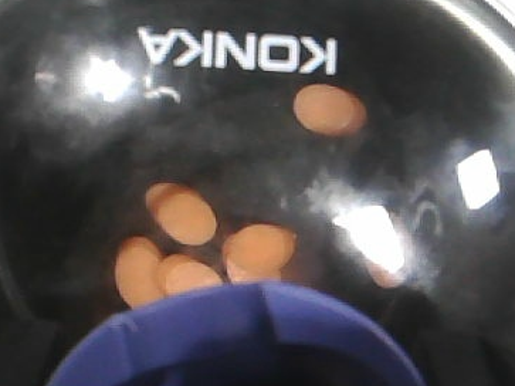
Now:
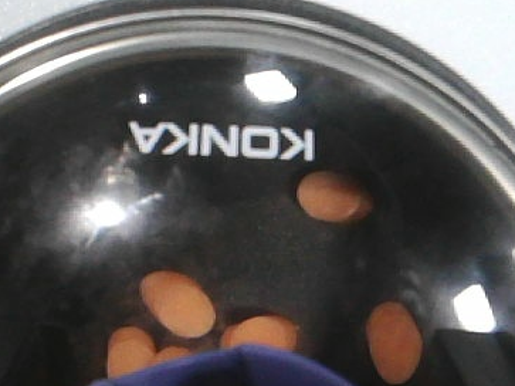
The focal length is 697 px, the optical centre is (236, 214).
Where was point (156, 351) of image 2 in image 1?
[161, 258]
